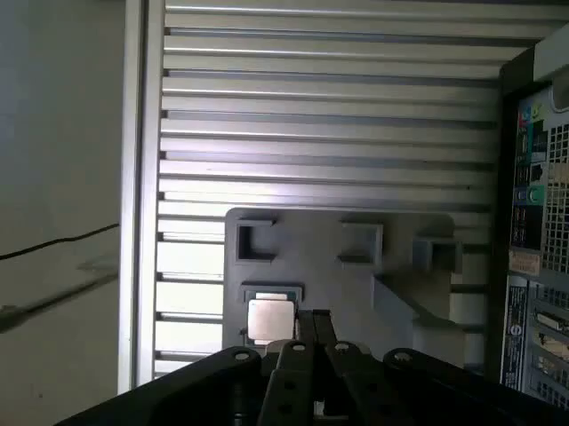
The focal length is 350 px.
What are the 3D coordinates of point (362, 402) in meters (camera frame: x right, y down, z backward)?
(0.018, 0.043, -0.081)

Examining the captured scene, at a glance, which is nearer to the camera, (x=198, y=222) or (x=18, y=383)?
(x=198, y=222)

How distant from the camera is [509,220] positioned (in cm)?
31.7

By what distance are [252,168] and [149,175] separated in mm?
100

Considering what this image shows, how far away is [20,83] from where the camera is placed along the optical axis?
3.830ft

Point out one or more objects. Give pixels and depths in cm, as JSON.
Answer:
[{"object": "chip", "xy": [268, 320], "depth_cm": 32.2}]

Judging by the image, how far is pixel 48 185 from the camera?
117.6cm

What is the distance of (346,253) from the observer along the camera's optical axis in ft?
1.094

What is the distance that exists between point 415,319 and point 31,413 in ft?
5.041

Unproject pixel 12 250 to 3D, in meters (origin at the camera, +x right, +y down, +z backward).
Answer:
(-0.927, 0.114, -1.178)

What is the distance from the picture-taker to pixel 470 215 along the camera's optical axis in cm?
33.7

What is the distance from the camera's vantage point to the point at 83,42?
1160mm

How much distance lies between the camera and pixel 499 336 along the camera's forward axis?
0.322 meters

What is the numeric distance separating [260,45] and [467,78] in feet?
0.655

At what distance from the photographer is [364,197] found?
33.8 centimetres

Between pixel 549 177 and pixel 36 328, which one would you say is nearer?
pixel 549 177

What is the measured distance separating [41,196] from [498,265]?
1.337 meters
